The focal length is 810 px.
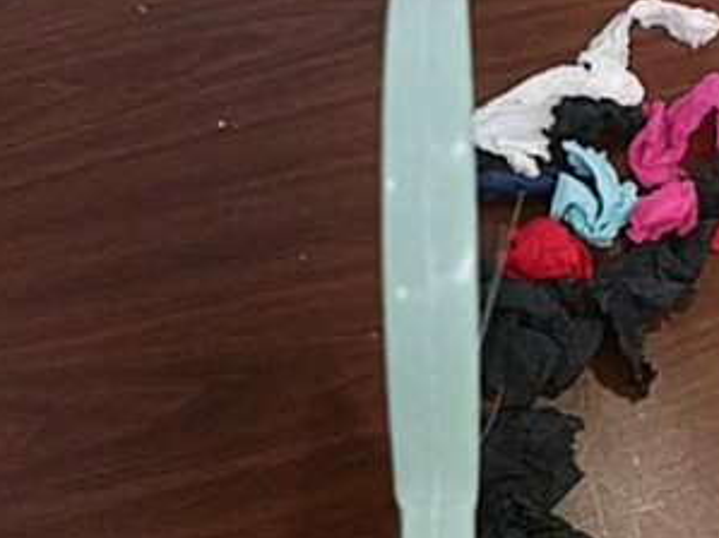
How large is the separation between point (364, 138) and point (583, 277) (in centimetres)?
12.9

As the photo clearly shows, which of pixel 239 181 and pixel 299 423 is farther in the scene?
pixel 239 181

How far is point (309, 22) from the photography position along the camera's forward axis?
0.426 meters

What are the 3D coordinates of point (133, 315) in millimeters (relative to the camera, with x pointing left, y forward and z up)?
(100, 351, -22)

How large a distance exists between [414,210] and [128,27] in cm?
40.8

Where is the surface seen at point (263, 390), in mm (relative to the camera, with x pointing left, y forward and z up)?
(39, 328, -50)

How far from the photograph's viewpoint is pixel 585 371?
1.036ft

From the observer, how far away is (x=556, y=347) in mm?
296

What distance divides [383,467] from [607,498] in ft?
0.283

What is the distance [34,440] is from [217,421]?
0.083m

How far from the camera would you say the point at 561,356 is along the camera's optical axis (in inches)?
11.82

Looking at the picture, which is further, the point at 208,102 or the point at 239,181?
the point at 208,102

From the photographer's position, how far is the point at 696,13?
366 millimetres

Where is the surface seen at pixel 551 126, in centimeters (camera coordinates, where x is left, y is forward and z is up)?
(-8.8, 36.1, 6.5)

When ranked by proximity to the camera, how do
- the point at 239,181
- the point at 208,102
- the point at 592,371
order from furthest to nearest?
the point at 208,102, the point at 239,181, the point at 592,371

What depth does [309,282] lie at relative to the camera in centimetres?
35.0

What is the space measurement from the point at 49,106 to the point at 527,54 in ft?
0.854

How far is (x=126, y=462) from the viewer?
319mm

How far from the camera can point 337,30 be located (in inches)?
16.59

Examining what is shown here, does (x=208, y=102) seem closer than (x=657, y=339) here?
No

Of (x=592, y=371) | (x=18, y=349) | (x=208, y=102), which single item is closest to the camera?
(x=592, y=371)

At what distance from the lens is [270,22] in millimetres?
431
